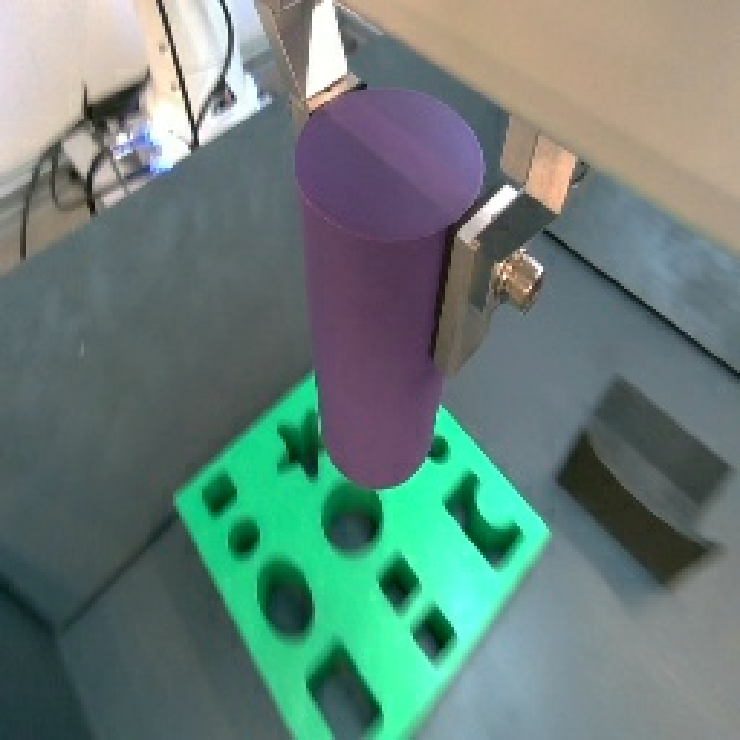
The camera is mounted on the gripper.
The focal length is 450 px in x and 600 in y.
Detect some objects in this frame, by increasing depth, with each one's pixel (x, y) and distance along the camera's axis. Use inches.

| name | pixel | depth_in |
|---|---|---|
| green shape sorting board | [356, 608] | 14.1 |
| dark gray curved block | [634, 469] | 18.1 |

